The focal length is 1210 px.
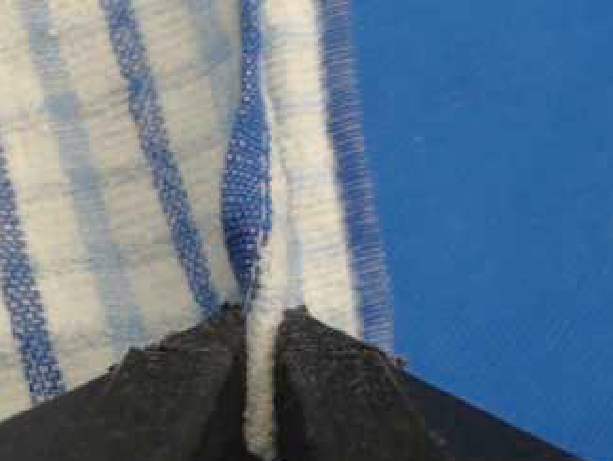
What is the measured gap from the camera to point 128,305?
0.605 feet

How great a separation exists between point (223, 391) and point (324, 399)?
0.014 metres

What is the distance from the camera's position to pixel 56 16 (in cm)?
19.3

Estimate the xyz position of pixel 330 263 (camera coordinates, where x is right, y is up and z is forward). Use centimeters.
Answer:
(0.4, -0.5, 18.9)

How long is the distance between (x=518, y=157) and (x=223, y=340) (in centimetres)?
8.6

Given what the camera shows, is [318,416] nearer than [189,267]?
Yes

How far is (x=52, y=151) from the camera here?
18.7cm

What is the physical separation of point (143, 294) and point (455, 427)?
8.6 centimetres

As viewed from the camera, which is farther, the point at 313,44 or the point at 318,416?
the point at 313,44

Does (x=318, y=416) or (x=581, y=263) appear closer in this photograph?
(x=318, y=416)

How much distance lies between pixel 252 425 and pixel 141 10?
8.2cm

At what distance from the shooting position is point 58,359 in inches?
7.05

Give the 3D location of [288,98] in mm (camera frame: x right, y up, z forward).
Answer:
(-3, 20, 187)

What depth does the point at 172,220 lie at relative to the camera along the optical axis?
189mm

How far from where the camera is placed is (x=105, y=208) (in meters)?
0.187

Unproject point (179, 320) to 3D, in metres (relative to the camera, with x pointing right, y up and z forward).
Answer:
(-0.020, -0.014, 0.186)

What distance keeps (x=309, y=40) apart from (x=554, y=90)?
0.156ft

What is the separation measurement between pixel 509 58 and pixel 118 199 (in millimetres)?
74

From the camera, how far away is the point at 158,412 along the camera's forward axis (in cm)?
11.2

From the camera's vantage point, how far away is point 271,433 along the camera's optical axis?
143 millimetres

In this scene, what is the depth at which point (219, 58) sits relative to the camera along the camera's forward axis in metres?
0.194
